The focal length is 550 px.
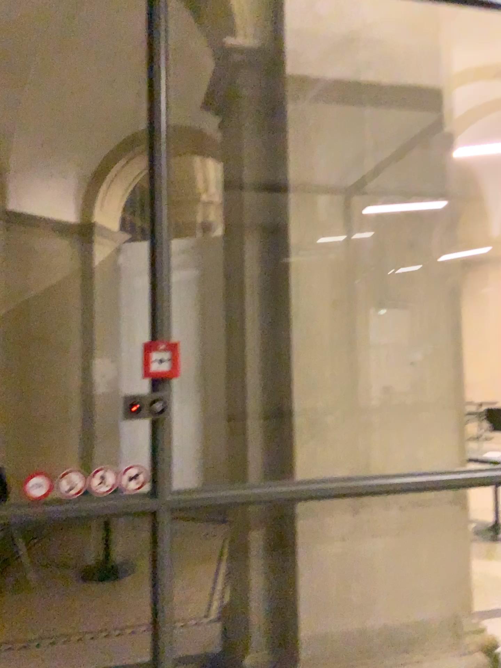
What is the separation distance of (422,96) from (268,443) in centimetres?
194

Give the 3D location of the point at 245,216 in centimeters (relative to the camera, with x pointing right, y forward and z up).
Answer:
(-2, 280, 56)

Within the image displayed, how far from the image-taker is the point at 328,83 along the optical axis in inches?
107

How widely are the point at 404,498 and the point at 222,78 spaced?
2388 millimetres

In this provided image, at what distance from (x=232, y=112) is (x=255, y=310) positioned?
105 cm

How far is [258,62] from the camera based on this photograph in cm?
277

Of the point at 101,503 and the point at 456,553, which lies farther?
the point at 456,553

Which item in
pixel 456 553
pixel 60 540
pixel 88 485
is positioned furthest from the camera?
pixel 60 540

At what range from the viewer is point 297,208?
266cm

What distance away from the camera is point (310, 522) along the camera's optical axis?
2.59m

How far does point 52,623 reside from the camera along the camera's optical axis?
3.50 metres

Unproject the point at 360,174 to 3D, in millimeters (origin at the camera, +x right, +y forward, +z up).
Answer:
(548, 2746, 752)

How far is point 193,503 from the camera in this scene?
6.76 feet

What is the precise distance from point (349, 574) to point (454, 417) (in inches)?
36.8

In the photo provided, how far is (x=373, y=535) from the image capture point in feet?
8.67

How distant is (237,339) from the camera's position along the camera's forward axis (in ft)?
9.11

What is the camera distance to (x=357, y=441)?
2.66 metres

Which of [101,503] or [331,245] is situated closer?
[101,503]

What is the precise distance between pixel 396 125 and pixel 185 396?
1776mm

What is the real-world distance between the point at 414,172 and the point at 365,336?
888 mm

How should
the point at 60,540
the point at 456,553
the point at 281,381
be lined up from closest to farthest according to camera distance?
the point at 281,381, the point at 456,553, the point at 60,540

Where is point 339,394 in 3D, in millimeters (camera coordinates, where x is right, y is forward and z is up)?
(430, 2654, -322)

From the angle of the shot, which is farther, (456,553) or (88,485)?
(456,553)
